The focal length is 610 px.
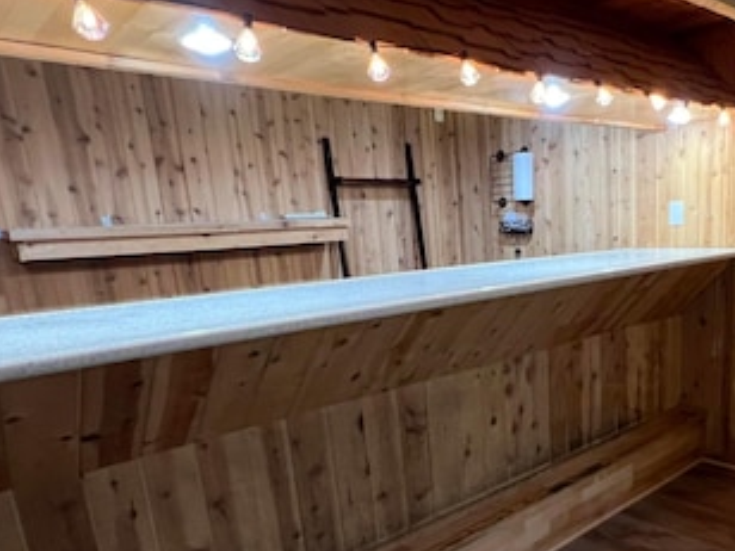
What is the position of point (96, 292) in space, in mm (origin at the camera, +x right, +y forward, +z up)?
(-1377, 3754, -137)

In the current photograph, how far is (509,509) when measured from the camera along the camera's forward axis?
2.22 metres

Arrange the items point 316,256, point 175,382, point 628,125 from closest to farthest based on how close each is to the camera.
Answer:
point 175,382, point 628,125, point 316,256

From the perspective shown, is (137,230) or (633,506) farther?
(137,230)

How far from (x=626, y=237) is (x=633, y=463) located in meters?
1.36

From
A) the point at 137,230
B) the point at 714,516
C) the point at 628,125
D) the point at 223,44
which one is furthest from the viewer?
the point at 137,230

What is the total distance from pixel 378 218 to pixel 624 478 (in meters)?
2.77

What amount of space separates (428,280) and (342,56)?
679mm

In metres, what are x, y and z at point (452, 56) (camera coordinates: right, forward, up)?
(0.27, 1.87, 0.62)

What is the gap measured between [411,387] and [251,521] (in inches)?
26.1

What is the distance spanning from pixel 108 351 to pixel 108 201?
9.39ft

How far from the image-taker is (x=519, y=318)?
2074mm

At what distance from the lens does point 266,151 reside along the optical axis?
4360 mm

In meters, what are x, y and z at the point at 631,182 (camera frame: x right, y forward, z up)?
(1.51, 3.30, 0.53)

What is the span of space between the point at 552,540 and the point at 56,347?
1.95m

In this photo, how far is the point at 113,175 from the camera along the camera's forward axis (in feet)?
12.8

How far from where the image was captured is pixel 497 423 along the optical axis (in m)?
2.39

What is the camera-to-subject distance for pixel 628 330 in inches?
111

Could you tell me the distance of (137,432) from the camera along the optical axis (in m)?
1.58

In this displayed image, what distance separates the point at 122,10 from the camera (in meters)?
1.60

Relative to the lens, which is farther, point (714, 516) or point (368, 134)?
point (368, 134)

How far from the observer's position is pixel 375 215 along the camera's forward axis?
4741 millimetres

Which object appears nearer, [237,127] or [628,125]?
[628,125]
